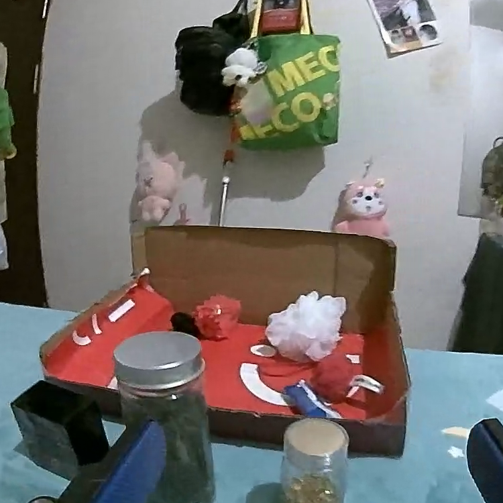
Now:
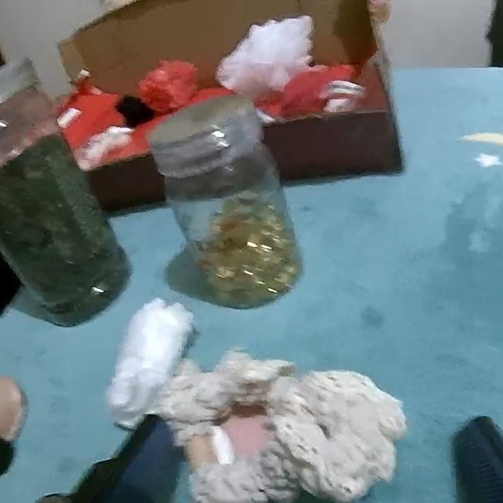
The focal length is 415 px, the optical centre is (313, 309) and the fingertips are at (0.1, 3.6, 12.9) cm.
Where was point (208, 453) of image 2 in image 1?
out of view
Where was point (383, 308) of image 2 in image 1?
out of view
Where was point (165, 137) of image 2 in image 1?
[298, 445]
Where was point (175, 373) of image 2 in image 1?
out of view
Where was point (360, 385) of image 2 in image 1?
out of view
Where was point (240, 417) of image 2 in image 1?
out of view
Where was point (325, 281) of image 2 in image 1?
out of view
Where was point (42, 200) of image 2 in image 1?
[189, 445]
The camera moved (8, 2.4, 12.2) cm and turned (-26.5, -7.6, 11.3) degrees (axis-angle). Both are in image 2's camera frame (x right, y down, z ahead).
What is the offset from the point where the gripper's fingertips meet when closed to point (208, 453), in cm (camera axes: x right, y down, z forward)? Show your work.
In image 1: out of view, so can't triangulate
Depth ≈ 11.6 cm
Right of the camera ≈ -3.2 cm
Down from the camera ≈ 4.3 cm
From the fingertips = (right, down, depth) - fingertips = (-3.2, 4.3, 11.6) - (0.1, 3.6, 12.9) = (-3.3, 0.7, -1.3) cm
Would the fingertips close on that exact spot? maybe
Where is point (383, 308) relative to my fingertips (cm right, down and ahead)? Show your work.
In image 1: out of view, so can't triangulate
Depth ≈ 15.6 cm
Right of the camera = (x - centre x) × depth / focal length = (383 - 313) × 15.6 / 415 = 2.6 cm
Down from the camera = (y - centre y) × depth / focal length = (308 - 309) × 15.6 / 415 = 0.0 cm
From the fingertips = (right, down, depth) - fingertips = (2.6, 0.0, 15.6) - (0.1, 3.6, 12.9) = (2.5, -3.6, 2.7) cm
Would the fingertips close on that exact spot? no
